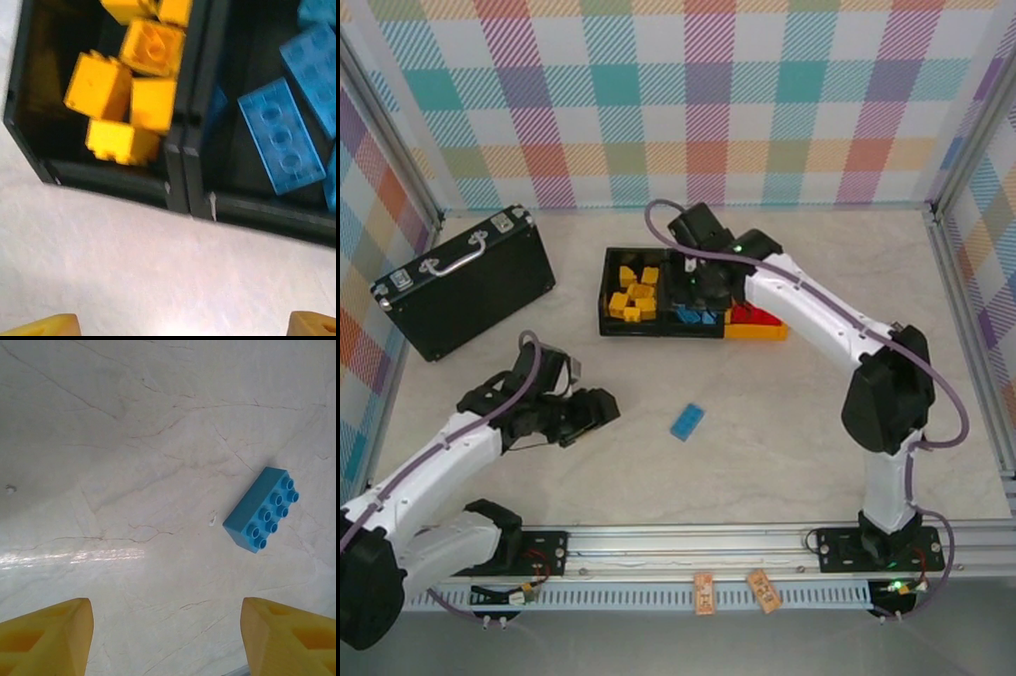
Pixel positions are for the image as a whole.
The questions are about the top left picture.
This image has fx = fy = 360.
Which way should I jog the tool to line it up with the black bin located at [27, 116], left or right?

left

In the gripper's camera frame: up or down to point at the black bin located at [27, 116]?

up

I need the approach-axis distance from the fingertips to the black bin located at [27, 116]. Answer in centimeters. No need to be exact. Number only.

16

